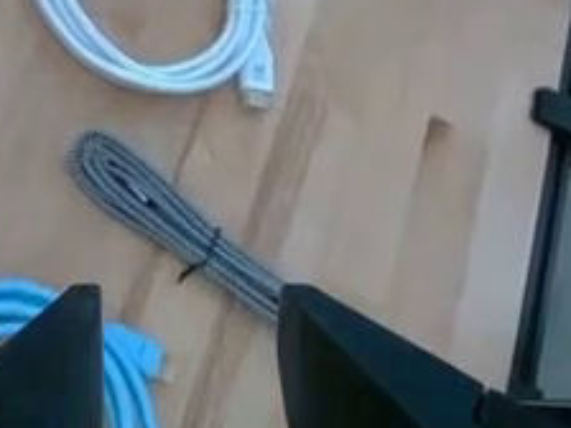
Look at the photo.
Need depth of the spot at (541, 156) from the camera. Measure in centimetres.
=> Looks like 57.9 cm.
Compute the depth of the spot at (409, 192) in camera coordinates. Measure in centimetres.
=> 51.3 cm from the camera.
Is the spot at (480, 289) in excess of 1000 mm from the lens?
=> No
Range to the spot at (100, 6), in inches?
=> It's about 17.0 in away.
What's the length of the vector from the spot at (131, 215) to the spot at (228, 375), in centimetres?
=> 9.5 cm or so.
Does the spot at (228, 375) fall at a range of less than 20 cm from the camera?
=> No
